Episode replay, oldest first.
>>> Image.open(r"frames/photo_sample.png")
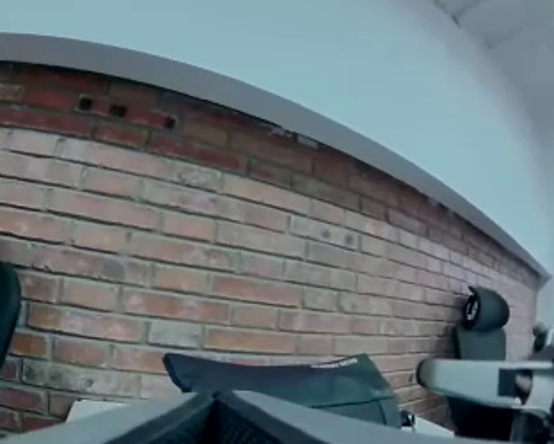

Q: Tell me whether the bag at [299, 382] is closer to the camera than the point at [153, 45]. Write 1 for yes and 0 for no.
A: 1
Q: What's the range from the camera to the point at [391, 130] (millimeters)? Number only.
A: 723
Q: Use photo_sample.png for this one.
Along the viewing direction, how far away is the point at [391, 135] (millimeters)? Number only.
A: 718
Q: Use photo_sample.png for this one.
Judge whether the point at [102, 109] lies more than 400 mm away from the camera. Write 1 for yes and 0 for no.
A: 1
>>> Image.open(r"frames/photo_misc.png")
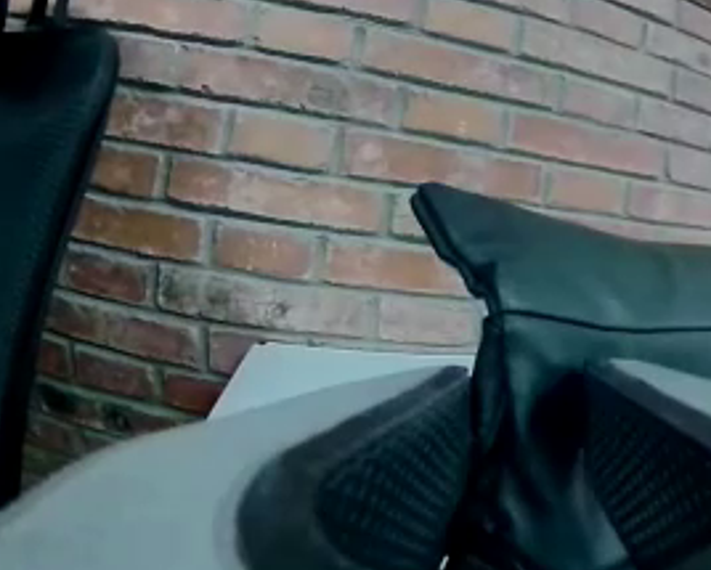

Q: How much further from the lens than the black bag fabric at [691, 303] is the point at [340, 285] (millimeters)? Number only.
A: 356
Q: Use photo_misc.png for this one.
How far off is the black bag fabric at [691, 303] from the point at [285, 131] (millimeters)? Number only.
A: 407
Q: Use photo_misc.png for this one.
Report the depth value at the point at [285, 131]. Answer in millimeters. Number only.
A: 422
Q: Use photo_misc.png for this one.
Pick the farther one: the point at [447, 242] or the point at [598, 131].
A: point at [598, 131]
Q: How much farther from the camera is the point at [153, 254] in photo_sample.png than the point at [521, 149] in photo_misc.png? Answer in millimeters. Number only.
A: 83
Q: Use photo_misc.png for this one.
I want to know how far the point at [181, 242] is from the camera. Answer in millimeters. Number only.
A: 459
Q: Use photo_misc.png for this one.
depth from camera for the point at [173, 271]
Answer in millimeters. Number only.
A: 468
